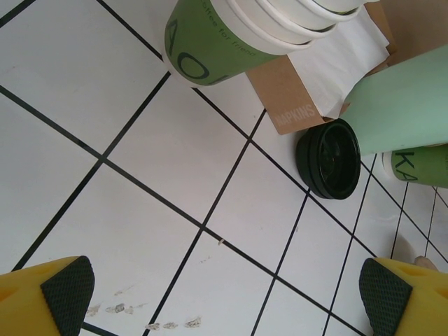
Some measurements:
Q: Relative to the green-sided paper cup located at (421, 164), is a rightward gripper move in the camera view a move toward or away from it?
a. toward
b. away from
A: a.
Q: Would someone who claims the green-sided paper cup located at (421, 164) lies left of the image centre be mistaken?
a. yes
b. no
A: a.
